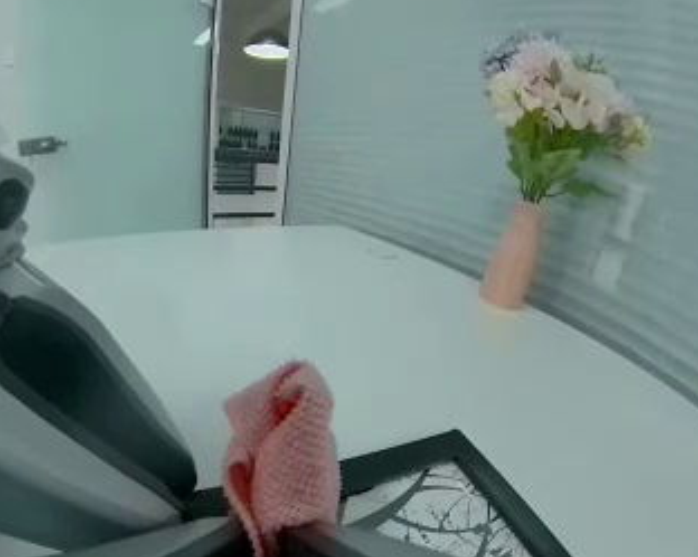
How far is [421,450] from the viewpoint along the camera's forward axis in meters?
0.151

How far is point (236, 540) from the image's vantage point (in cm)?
7.3

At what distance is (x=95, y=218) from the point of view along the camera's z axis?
134.4 centimetres

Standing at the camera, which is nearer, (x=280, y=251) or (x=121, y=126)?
(x=280, y=251)

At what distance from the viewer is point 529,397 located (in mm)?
239

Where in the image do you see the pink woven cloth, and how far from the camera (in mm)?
[283, 437], 92 mm

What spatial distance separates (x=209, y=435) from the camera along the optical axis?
147 mm

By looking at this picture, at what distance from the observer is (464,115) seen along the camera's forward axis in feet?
1.774

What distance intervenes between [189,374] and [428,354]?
18.3cm

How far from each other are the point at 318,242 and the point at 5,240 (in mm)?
499

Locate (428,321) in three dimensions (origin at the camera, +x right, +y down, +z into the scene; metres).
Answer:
(0.078, 0.040, 0.334)

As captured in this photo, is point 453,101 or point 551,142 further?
point 453,101

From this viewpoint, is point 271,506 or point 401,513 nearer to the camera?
point 271,506

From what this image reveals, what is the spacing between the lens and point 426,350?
276 mm

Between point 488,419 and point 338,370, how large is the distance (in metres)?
0.104

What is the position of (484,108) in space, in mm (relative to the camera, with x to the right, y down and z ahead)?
(210, -261, 511)

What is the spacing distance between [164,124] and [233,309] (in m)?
1.593

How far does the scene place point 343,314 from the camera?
0.314 meters
